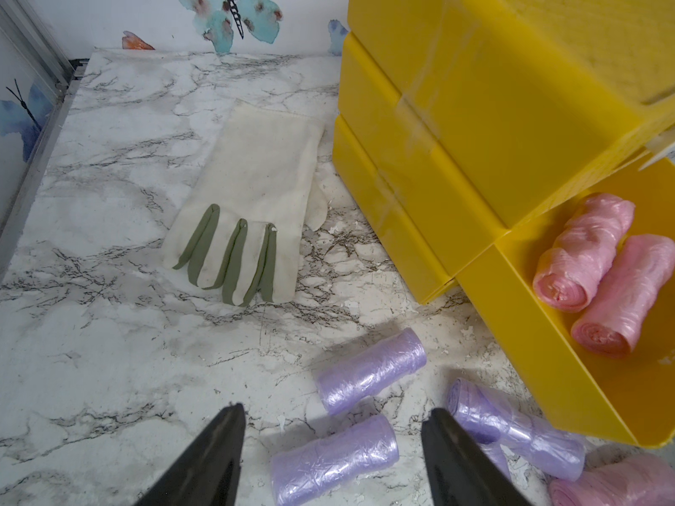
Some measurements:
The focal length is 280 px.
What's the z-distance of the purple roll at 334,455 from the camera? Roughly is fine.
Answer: Approx. 9 in.
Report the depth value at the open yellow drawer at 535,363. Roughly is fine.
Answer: Approx. 8 in.
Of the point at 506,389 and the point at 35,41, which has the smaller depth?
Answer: The point at 506,389.
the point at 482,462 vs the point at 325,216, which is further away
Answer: The point at 325,216.
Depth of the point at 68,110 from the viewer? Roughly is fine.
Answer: Approx. 15 in.
